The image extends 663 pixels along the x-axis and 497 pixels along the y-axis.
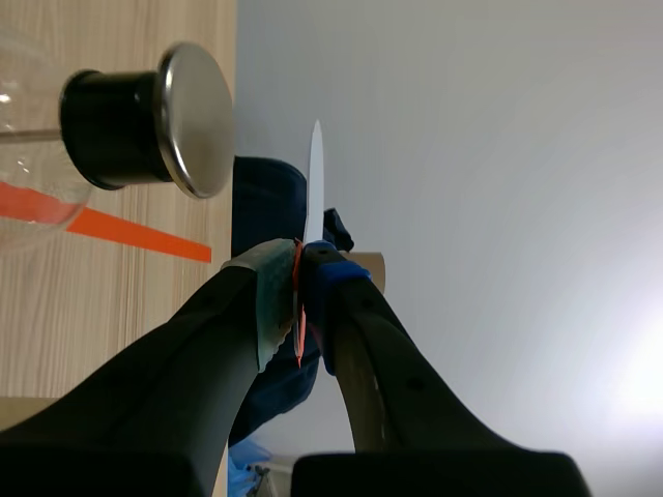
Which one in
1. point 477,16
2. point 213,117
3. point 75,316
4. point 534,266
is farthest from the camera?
point 534,266

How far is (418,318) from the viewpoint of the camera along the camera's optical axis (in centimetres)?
126.7

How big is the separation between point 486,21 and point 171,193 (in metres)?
0.693

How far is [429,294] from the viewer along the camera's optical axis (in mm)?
1195

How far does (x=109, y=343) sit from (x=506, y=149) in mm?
863

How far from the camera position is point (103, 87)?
12.5 centimetres

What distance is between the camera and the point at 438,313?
1239mm

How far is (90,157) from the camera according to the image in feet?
0.416

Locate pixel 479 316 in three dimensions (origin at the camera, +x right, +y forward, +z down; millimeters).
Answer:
(429, 1230, 214)

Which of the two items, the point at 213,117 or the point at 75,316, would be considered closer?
the point at 213,117

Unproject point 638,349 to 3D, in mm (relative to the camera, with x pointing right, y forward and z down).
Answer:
(932, 1239, 321)

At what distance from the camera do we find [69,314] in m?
0.271

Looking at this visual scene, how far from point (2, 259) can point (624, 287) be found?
4.310 feet

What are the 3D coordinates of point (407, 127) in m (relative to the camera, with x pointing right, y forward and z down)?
(0.154, 0.899, -0.263)

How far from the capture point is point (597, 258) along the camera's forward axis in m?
1.051

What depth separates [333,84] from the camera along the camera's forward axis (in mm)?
858

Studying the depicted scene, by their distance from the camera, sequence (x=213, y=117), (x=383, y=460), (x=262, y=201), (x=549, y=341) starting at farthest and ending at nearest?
(x=549, y=341) → (x=262, y=201) → (x=213, y=117) → (x=383, y=460)

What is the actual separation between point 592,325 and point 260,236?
1.088m

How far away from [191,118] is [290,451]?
198.8 centimetres

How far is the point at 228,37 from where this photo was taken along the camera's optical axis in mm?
561

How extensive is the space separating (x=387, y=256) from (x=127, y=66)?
0.861 meters

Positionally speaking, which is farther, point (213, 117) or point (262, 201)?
point (262, 201)

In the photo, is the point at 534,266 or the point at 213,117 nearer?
the point at 213,117
